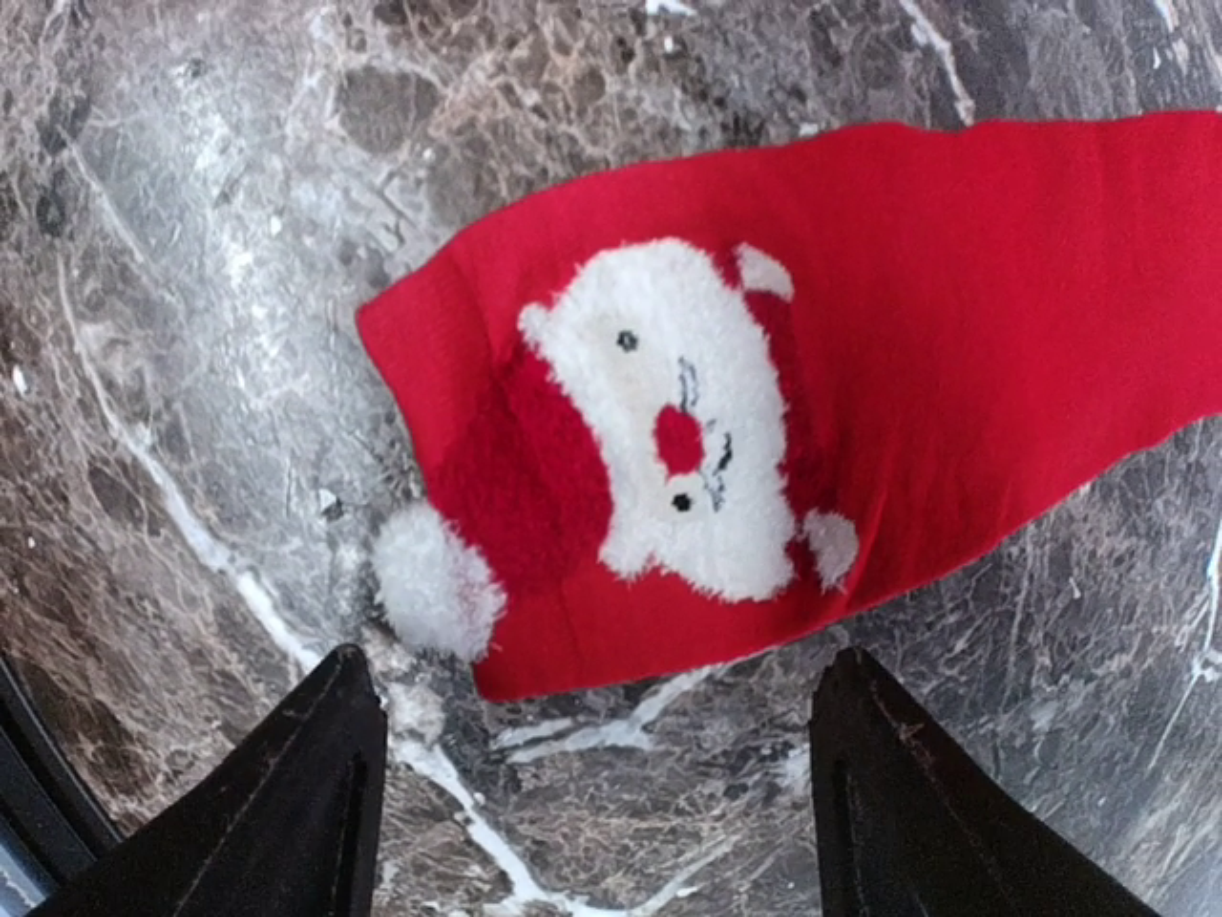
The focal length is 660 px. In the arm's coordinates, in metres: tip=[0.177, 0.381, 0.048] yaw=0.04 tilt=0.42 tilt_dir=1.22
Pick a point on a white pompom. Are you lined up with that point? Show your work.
White pompom: at (443, 600)
Spot straight below the gripper: (574, 606)
Gap right in the picture ~ -0.021 m
Gap up in the picture ~ 0.006 m
Picture right, in the arm's axes = (cos(yaw), sin(yaw)) = (cos(0.04), sin(0.04)) = (0.999, 0.040)
Picture up, in the arm's axes = (-sin(yaw), cos(yaw)) = (-0.040, 0.999)
Move = gap right * picture right + gap up * picture up = -0.021 * (0.999, 0.040) + 0.006 * (-0.040, 0.999) = (-0.021, 0.005) m
New position = tip + move = (0.177, 0.381) + (-0.021, 0.005) = (0.156, 0.386) m
Length of the move = sqrt((-0.021)**2 + 0.005**2) = 0.022 m
Lined up (within 0.02 m)? 0.022 >= 0.02, so no
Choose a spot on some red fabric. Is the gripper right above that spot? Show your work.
Red fabric: at (1003, 323)
Spot straight below the gripper: (574, 606)
Gap right in the picture ~ 0.080 m
Gap up in the picture ~ 0.049 m
Picture right, in the arm's axes = (cos(yaw), sin(yaw)) = (cos(0.04), sin(0.04)) = (0.999, 0.040)
Picture up, in the arm's axes = (-sin(yaw), cos(yaw)) = (-0.040, 0.999)
Move = gap right * picture right + gap up * picture up = 0.080 * (0.999, 0.040) + 0.049 * (-0.040, 0.999) = (0.078, 0.052) m
New position = tip + move = (0.177, 0.381) + (0.078, 0.052) = (0.255, 0.433) m
Length of the move = sqrt(0.078**2 + 0.052**2) = 0.094 m
Lined up (within 0.02 m)? 0.094 >= 0.02, so no
